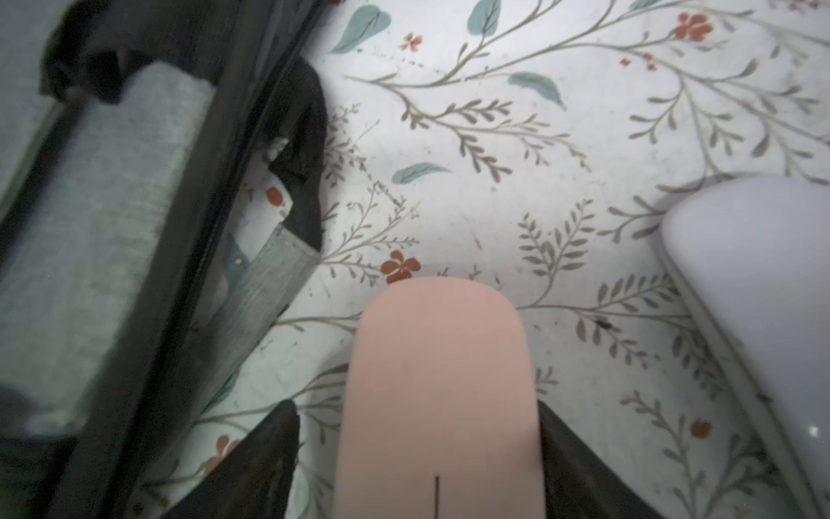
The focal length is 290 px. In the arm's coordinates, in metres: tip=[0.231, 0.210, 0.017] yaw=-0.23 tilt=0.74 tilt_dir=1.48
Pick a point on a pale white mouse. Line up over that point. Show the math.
Pale white mouse: at (754, 279)
Where the gripper would land: (415, 416)
Offset right in the image ~ 0.110 m
Offset up in the image ~ 0.042 m
Image right, in the arm's axes = (cos(yaw), sin(yaw)) = (cos(-0.23), sin(-0.23)) = (0.974, -0.228)
Image up, in the arm's axes = (-sin(yaw), cos(yaw)) = (0.228, 0.974)
Move = offset right * image right + offset up * image up = 0.110 * (0.974, -0.228) + 0.042 * (0.228, 0.974) = (0.117, 0.016) m
Target = tip + move = (0.231, 0.210) + (0.117, 0.016) = (0.348, 0.226) m
Length of the move = sqrt(0.117**2 + 0.016**2) = 0.118 m
Lined up to begin with (within 0.02 m)? 0.118 >= 0.02, so no
